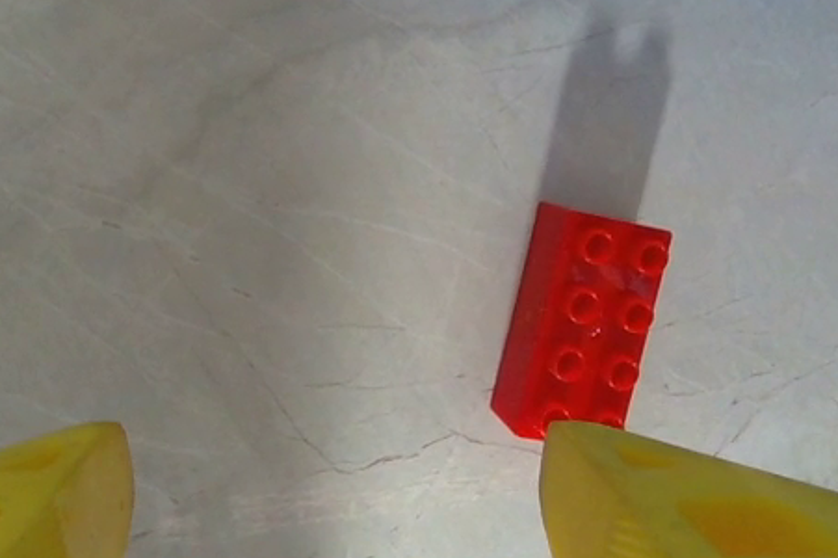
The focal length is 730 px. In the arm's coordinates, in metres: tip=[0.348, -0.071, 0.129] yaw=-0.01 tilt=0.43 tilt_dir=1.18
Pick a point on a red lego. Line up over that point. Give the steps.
Red lego: at (593, 268)
Spot straight below the gripper: (265, 293)
Offset right in the image ≈ 0.086 m
Offset up in the image ≈ 0.007 m
Image right, in the arm's axes = (cos(yaw), sin(yaw)) = (cos(-0.01), sin(-0.01)) = (1.000, -0.010)
Image up, in the arm's axes = (-sin(yaw), cos(yaw)) = (0.010, 1.000)
Move = offset right × image right + offset up × image up = 0.086 × (1.000, -0.010) + 0.007 × (0.010, 1.000) = (0.086, 0.006) m
Target = tip + move = (0.348, -0.071) + (0.086, 0.006) = (0.434, -0.065) m
Distance to move = √(0.086² + 0.006²) = 0.086 m
Lined up to begin with (within 0.02 m)? 0.086 ≥ 0.02, so no
